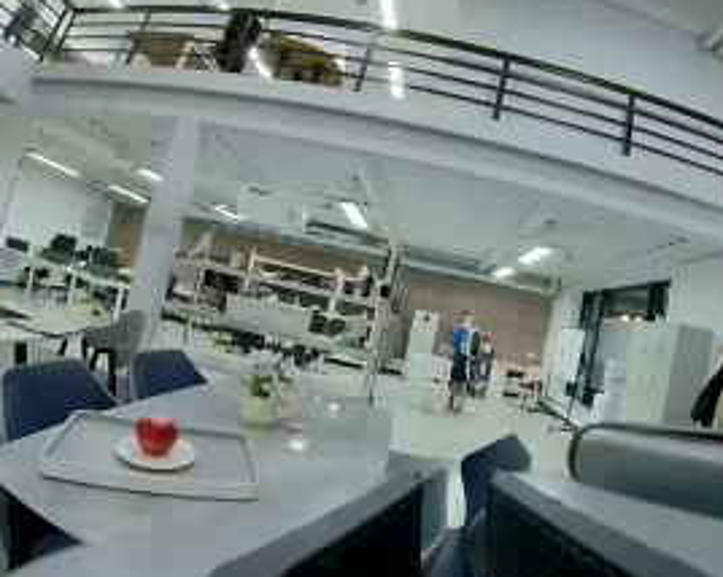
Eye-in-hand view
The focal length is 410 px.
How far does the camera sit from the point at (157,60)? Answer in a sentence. I'd estimate 12.8 feet.
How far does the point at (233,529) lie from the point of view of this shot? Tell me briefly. Estimated at 1.9 feet.
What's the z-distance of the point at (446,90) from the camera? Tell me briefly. 11.2 feet or so.
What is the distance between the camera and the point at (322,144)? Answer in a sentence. Its depth is about 11.1 feet.
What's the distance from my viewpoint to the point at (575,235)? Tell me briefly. About 15.0 feet.
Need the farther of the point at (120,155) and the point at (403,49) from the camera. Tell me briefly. The point at (120,155), by depth.
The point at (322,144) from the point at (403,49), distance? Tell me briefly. Estimated: 4.0 feet.
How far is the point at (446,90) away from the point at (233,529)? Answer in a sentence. It comes to 12.1 feet.
